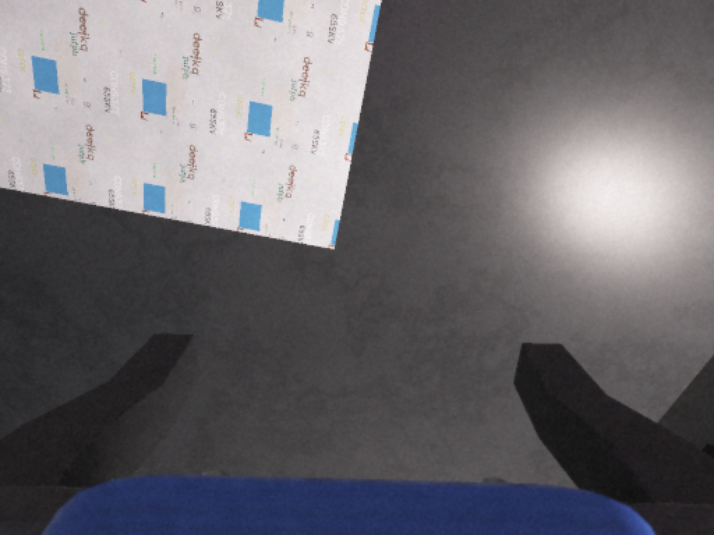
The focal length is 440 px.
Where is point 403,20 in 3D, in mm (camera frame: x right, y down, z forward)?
(32, -168, 296)

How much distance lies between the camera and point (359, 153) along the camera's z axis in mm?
334

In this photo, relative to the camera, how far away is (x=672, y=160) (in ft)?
1.096

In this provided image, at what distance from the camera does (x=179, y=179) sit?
0.343m

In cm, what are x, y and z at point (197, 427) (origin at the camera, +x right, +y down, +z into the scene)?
(-16.6, 16.6, 45.3)

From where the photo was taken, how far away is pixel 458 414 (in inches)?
17.43

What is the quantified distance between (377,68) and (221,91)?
0.374 ft

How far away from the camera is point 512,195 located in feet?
1.137

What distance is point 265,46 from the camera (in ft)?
0.995

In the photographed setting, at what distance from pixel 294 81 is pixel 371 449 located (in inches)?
14.42

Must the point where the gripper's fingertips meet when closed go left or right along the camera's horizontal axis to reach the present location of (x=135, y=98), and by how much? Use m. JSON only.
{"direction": "left", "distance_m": 0.162}

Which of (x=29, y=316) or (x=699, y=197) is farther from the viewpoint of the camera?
(x=29, y=316)

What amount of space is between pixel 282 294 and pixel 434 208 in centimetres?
15.2

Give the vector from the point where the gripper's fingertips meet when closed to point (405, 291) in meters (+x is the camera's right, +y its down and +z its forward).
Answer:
(0.042, -0.001, 0.280)

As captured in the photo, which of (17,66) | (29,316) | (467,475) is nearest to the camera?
(17,66)

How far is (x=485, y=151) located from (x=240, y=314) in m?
0.251

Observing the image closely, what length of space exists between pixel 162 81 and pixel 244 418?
320mm

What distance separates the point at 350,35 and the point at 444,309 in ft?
0.766

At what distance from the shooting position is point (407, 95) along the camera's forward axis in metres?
0.316

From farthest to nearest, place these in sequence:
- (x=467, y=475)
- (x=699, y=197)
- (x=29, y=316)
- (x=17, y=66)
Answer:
(x=467, y=475)
(x=29, y=316)
(x=699, y=197)
(x=17, y=66)

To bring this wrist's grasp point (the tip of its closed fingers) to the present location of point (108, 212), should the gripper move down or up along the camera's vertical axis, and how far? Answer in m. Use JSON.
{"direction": "up", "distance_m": 0.067}

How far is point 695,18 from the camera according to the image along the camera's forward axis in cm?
29.4

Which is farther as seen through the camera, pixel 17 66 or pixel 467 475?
pixel 467 475

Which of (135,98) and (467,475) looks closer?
(135,98)

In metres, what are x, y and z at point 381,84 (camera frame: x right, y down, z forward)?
(0.018, -0.132, 0.313)

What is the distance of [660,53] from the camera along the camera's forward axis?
0.303 m

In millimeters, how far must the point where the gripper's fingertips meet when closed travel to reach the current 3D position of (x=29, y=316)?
420
